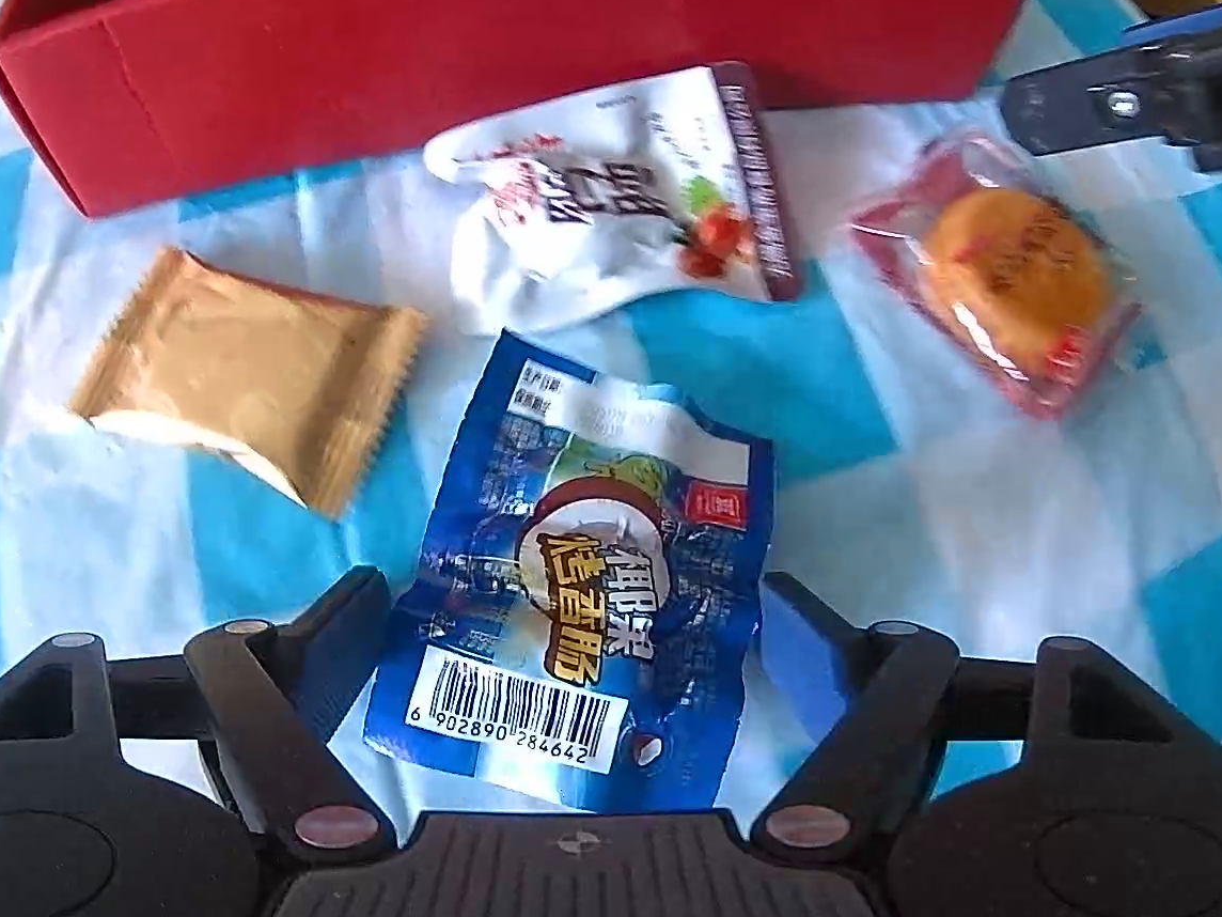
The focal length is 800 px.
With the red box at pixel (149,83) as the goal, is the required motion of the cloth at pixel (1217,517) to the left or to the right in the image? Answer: left
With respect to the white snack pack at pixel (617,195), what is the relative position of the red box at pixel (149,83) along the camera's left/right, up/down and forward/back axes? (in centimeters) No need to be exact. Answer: left: 11 cm, up: 3 cm, back: 3 cm
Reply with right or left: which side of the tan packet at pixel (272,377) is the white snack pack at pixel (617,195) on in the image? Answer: right
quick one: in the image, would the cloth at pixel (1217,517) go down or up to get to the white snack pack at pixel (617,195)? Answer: up
